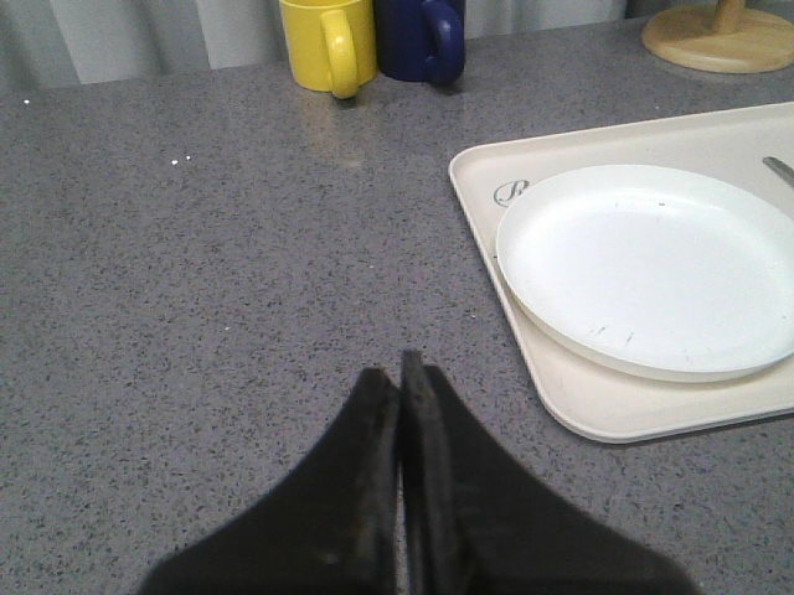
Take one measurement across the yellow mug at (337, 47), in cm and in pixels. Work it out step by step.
Real span ≈ 8.2 cm
Endpoints: (288, 50), (375, 45)
Apparent span = sqrt((375 - 288)^2 + (50 - 45)^2) = 87 px
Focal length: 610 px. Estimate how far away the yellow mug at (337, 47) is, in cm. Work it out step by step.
Depth = focal length * real span / apparent span = 610 * 8.2 / 87 = 57.5 cm
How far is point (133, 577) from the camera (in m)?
0.262
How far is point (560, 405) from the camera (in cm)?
31.0
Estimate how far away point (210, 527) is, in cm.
27.6
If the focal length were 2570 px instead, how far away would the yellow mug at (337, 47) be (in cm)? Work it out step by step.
Depth = focal length * real span / apparent span = 2570 * 8.2 / 87 = 242.2 cm
